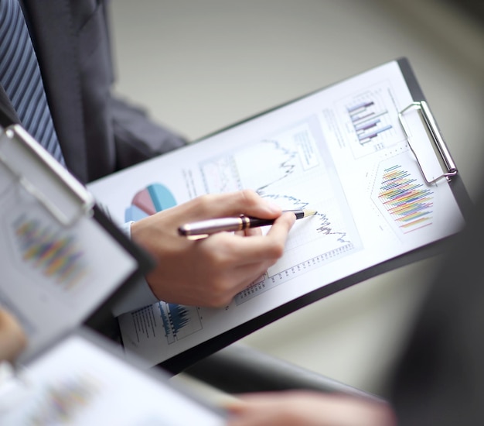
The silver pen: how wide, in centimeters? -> About 1.1 centimeters
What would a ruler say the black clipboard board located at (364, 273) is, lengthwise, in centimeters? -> About 31.0 centimeters
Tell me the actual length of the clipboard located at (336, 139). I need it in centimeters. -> About 33.5 centimeters
